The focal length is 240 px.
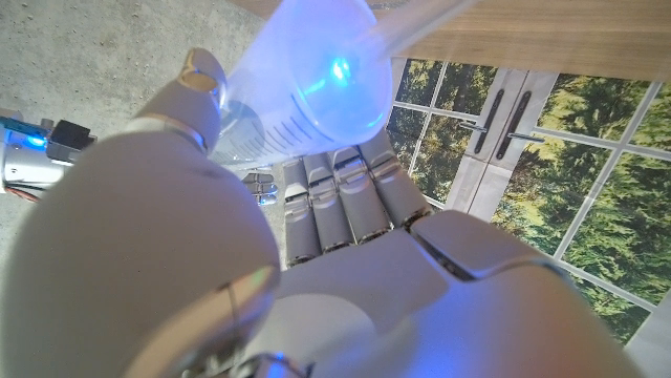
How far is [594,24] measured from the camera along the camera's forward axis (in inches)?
10.68

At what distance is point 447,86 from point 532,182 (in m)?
0.268

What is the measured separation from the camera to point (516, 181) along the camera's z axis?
471 mm

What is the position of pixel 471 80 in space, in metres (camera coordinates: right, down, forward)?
(0.318, -0.236, 0.528)

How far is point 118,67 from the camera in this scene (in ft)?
1.859

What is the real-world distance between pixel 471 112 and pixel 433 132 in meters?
0.090

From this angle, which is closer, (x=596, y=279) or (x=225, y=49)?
(x=596, y=279)

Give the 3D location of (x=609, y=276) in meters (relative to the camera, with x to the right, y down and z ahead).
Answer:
(0.454, 0.123, 0.383)

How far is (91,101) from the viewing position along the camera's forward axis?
1.834ft

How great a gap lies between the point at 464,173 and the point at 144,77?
0.824 metres

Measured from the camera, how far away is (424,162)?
61.4 centimetres

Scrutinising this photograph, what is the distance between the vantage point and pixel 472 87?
0.527 meters

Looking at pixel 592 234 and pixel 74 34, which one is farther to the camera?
pixel 74 34

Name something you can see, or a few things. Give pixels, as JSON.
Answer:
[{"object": "barrel", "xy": [314, 72]}]

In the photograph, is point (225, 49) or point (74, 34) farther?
point (225, 49)

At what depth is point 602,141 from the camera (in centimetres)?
38.9

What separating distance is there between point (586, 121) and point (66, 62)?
1.027m

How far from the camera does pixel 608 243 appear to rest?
0.384 m
